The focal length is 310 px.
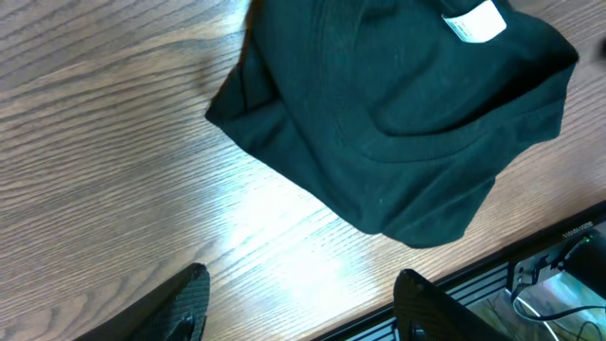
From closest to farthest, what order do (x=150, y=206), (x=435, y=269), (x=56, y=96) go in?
(x=56, y=96), (x=150, y=206), (x=435, y=269)

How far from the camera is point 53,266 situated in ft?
0.79

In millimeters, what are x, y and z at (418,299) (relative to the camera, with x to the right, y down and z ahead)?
(29, 33, 78)

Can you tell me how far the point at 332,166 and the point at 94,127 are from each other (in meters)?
0.17

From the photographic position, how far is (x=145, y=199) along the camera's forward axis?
23.7 centimetres

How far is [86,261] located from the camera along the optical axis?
0.25 metres

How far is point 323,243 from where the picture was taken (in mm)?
313

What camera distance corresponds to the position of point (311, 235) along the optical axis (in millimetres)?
304

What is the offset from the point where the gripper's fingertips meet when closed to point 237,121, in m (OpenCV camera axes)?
(-0.047, -0.069, 0.124)

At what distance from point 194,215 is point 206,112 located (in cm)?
9.0

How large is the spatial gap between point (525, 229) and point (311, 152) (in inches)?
13.55

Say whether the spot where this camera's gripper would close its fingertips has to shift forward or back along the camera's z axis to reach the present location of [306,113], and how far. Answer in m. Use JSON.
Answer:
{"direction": "forward", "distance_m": 0.130}

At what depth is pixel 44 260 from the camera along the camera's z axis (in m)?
0.24

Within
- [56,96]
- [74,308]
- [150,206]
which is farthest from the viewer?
[74,308]

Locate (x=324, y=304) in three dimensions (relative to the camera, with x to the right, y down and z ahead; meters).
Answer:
(0.023, 0.156, 0.359)

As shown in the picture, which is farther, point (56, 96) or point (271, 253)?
point (271, 253)

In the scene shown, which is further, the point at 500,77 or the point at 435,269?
the point at 435,269

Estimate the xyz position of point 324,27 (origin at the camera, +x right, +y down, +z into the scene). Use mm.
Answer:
(13, -93, 199)

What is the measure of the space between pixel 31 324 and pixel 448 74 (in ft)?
1.35

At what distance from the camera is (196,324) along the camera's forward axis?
0.09m

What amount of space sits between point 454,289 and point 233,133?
0.35m

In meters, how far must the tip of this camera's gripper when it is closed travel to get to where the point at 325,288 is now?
0.27

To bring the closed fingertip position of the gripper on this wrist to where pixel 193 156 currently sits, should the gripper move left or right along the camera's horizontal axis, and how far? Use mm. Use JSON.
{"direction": "left", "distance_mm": 83}

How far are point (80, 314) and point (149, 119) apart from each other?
19.6 cm

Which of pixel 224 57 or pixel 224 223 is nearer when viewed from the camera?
pixel 224 57

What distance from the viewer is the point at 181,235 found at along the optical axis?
0.26 meters

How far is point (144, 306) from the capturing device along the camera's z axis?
0.214 ft
